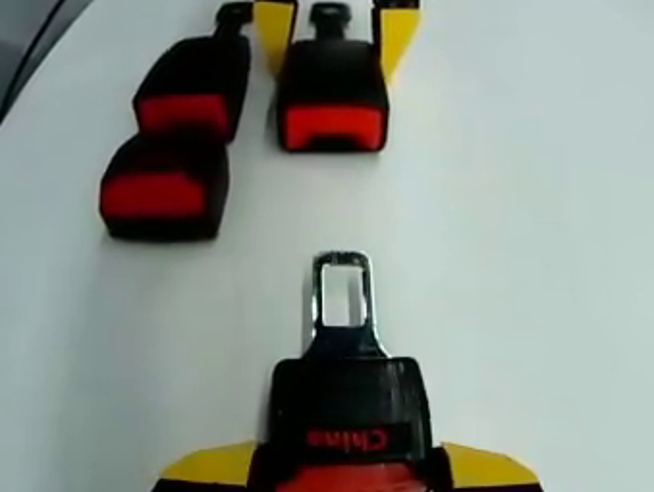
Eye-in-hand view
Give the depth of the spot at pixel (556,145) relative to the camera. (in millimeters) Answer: 212 millimetres
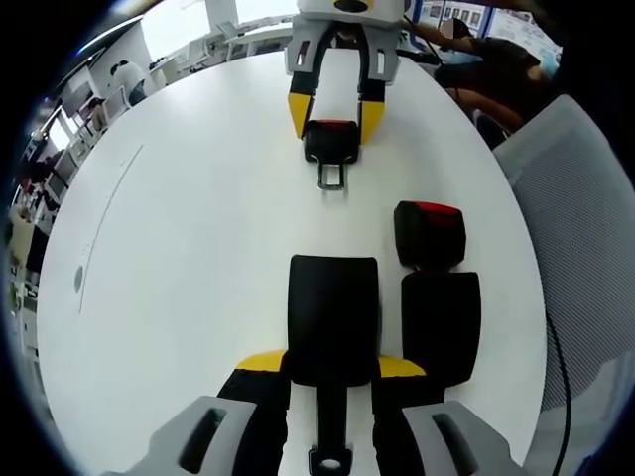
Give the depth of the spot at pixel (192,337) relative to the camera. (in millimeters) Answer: 126 millimetres
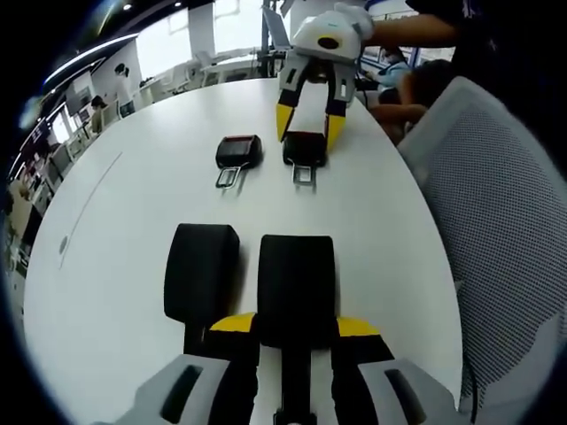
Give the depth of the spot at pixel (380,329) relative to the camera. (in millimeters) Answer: 120 millimetres
